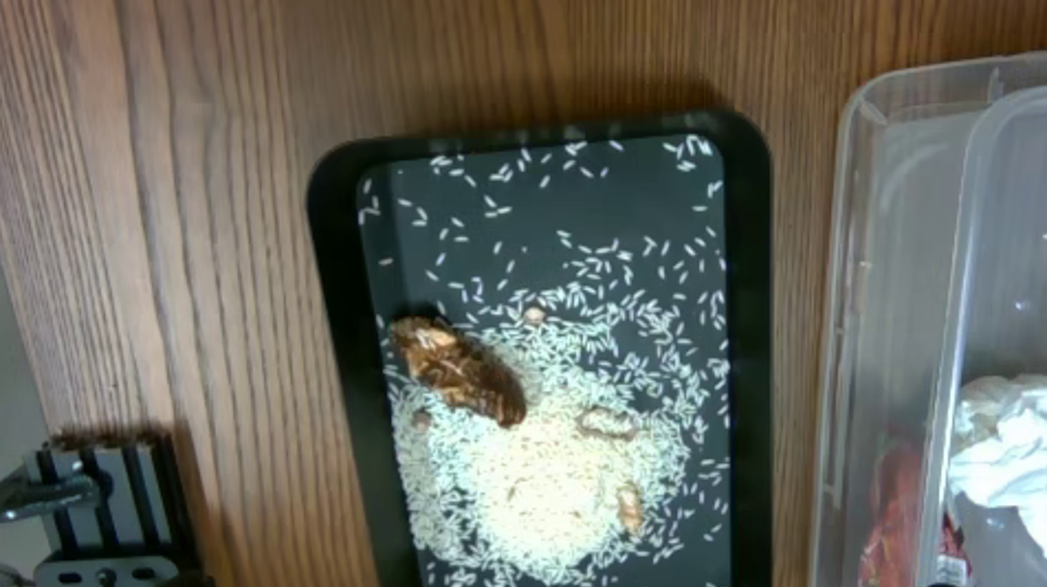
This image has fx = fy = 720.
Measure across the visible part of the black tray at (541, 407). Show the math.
Real size ≈ 20.5 cm
Edge pixels: (351, 424), (767, 388)
Apparent size = √((767 - 351)² + (424 - 388)²) = 418 px
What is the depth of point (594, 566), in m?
0.380
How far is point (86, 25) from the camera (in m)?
0.292
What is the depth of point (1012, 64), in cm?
31.1
